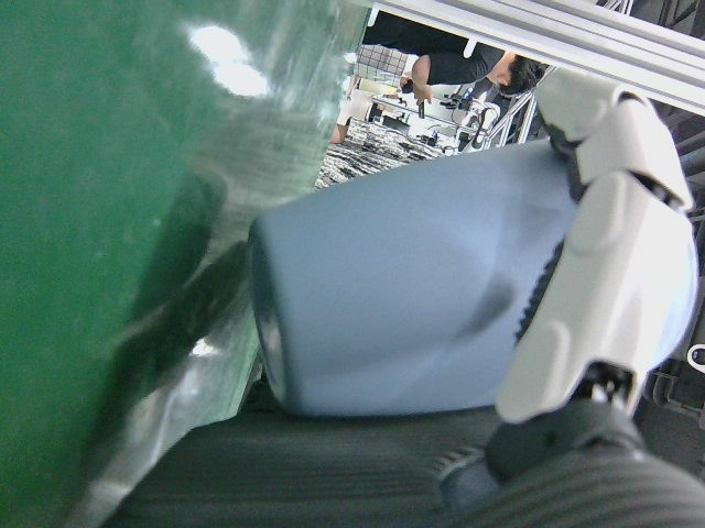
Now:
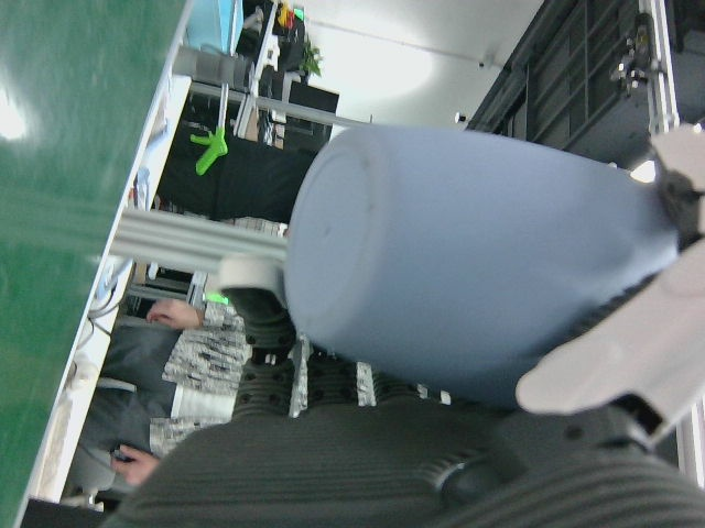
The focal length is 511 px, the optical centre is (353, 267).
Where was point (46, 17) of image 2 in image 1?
out of view
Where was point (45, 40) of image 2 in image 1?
out of view
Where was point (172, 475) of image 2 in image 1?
on the gripper
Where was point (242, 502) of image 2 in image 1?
on the gripper
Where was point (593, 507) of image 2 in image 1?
on the gripper
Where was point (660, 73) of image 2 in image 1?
out of view
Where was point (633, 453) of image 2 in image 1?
on the gripper
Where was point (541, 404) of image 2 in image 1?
on the gripper
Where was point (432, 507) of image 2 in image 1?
on the gripper
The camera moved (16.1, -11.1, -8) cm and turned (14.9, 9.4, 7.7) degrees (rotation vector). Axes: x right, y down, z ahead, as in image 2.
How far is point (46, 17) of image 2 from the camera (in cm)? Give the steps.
Match in image 1: out of view, so can't triangulate
Depth ≈ 29.8 cm
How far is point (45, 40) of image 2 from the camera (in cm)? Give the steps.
Match in image 1: out of view, so can't triangulate
Depth ≈ 30.2 cm
